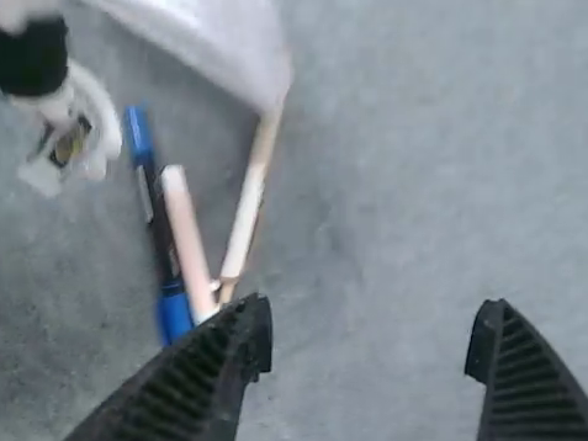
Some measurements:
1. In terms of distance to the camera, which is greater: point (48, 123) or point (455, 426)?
Point (455, 426).
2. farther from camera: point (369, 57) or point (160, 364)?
Point (369, 57).
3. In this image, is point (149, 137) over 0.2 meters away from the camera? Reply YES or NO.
YES.
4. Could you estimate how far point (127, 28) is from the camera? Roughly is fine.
~0.29 meters.
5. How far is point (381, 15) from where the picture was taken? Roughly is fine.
~0.33 meters.
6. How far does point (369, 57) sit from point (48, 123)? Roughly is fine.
~0.20 meters.
